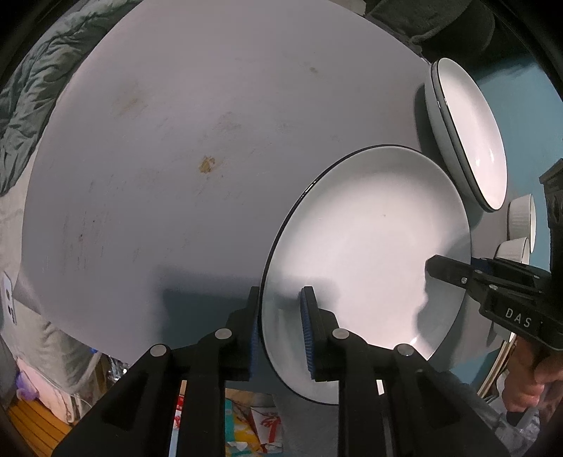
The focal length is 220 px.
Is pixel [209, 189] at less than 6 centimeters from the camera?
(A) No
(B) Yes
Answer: (A)
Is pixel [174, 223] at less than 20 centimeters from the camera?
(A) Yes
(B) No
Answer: (A)
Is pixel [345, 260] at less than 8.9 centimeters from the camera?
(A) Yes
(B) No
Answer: (B)
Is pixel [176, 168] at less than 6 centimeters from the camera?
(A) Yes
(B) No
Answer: (B)
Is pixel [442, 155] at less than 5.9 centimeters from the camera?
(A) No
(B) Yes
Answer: (A)
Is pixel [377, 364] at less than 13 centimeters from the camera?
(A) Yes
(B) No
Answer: (A)
